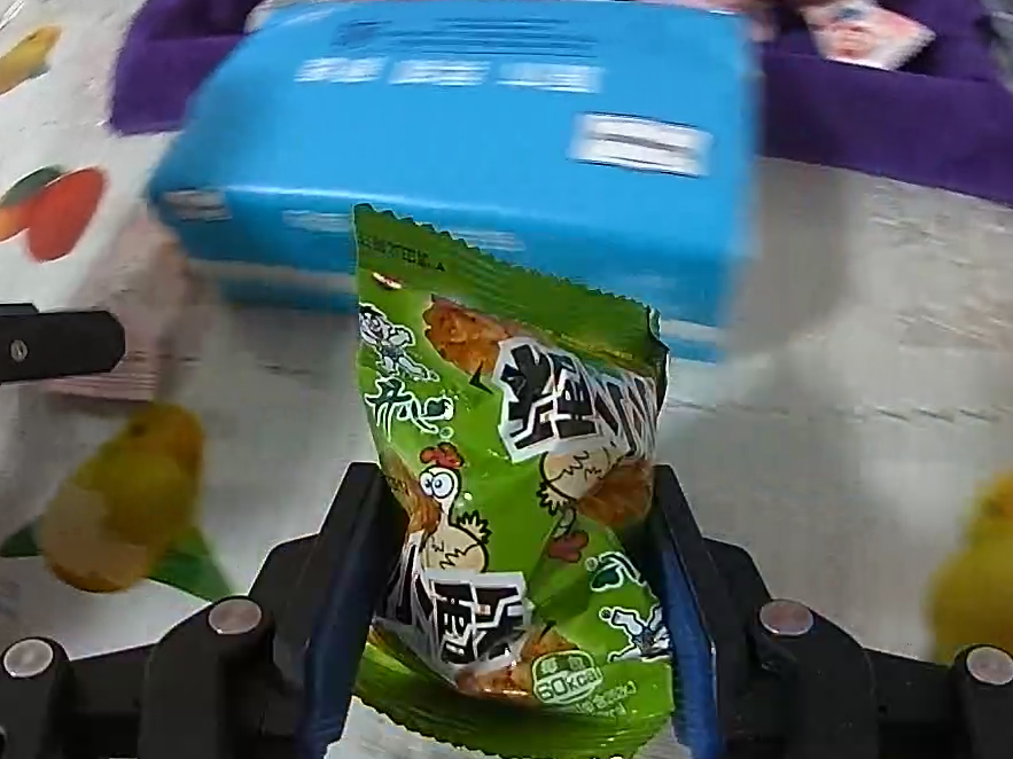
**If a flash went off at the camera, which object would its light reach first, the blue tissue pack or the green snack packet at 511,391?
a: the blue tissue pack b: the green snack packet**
b

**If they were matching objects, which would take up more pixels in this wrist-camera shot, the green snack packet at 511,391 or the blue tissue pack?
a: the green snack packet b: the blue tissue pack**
a

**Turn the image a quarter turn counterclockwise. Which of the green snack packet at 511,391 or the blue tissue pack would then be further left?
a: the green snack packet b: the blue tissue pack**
b

